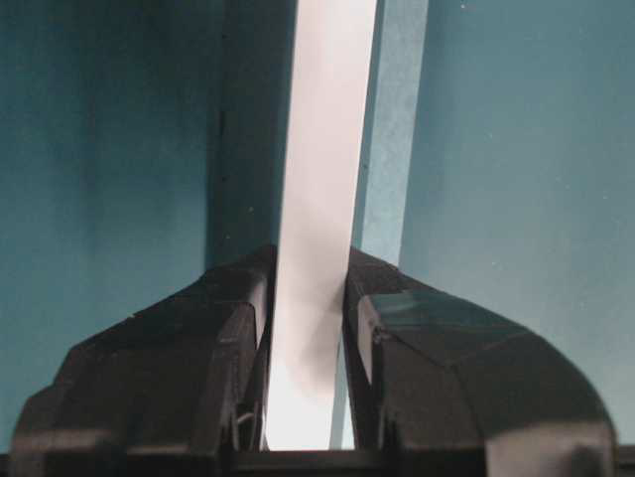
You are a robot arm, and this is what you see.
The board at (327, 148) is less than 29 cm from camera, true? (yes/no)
yes
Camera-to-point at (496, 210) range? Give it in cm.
16.8 cm
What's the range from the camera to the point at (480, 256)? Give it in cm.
17.2 cm
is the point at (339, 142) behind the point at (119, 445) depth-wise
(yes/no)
yes
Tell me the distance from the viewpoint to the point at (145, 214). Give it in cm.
16.7 cm
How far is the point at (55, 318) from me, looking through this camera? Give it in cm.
17.7 cm
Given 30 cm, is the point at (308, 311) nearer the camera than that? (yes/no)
yes
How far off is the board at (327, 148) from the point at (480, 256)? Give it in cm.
7.3 cm
